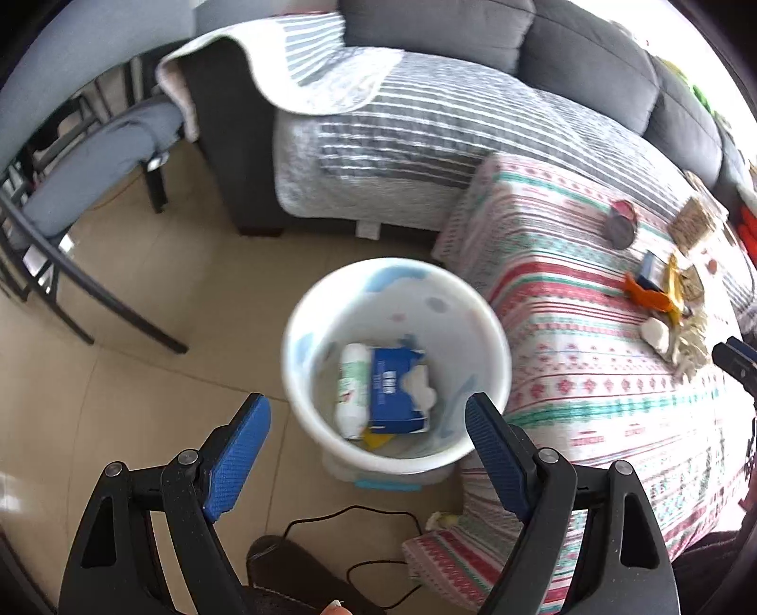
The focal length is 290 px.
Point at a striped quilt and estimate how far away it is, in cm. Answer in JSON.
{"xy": [592, 393], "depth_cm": 19.4}
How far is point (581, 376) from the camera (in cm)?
20.2
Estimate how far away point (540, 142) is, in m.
0.36
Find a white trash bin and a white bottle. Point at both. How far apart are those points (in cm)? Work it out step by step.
White trash bin: pixel (379, 302), depth ≈ 31.3 cm
White bottle: pixel (353, 402), depth ≈ 32.4 cm
Offset in the image plane ≈ 11.8 cm
Depth offset = 32.4 - 31.3 = 1.1 cm
Total distance = √(offset in the image plane² + depth offset²) = √(11.8² + 1.1²) = 11.9 cm
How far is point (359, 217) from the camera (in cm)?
55.2
